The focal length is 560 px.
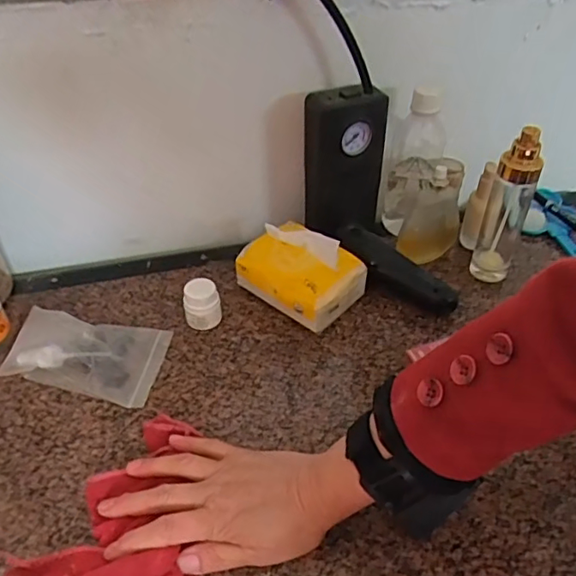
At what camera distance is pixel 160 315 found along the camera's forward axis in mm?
596

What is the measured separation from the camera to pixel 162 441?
47.1 centimetres

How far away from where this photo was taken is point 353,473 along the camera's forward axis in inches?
14.57

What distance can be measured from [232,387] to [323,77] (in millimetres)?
338

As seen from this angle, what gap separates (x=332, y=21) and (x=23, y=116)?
1.052 feet

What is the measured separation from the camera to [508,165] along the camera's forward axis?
539 millimetres

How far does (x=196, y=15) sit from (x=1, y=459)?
1.439 ft

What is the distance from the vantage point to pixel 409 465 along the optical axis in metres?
0.355

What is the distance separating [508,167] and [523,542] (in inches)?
13.38

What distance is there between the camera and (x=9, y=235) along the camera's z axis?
658mm

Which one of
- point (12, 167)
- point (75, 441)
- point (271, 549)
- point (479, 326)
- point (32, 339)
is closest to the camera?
point (479, 326)

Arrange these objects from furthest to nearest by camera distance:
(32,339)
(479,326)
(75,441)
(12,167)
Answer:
(12,167) > (32,339) > (75,441) > (479,326)

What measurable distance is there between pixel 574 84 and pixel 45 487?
30.33 inches

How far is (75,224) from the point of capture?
67.0 centimetres

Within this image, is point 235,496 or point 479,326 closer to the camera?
point 479,326

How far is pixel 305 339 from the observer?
0.568 m

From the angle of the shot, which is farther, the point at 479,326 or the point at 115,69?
the point at 115,69

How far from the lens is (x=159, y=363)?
1.792ft

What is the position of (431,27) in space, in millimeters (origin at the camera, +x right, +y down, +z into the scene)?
(158, -286, 618)

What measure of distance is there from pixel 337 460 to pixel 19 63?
0.467 meters

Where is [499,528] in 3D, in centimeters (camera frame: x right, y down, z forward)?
(16.3, 18.5, 41.3)

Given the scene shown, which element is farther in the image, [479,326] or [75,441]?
[75,441]

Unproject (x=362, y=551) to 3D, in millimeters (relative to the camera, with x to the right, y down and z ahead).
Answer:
(55, 197, 403)
